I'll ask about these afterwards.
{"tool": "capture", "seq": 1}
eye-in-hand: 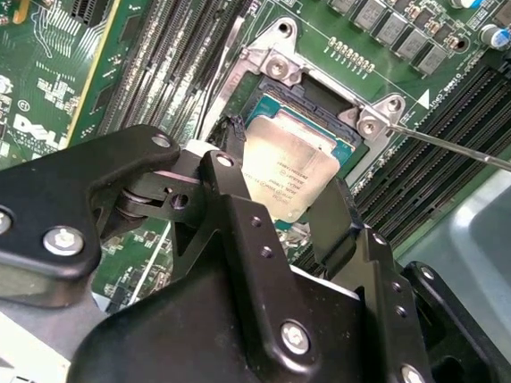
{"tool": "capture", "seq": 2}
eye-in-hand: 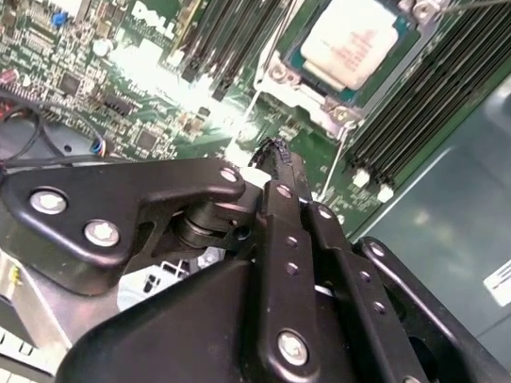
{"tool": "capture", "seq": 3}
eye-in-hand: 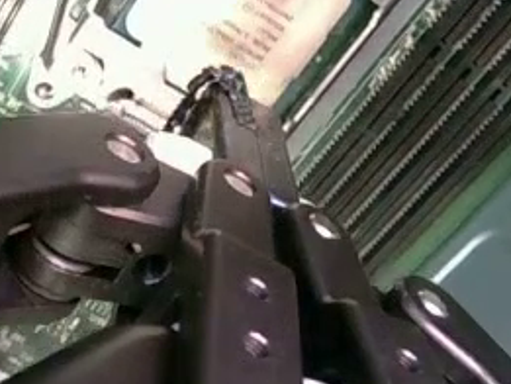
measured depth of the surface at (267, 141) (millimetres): 155
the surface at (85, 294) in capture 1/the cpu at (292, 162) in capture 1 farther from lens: cpu at (292, 162) in capture 1
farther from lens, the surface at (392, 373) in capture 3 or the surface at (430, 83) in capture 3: surface at (430, 83) in capture 3
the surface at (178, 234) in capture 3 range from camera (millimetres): 114
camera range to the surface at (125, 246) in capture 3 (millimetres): 114
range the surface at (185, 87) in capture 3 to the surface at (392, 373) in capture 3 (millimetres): 116
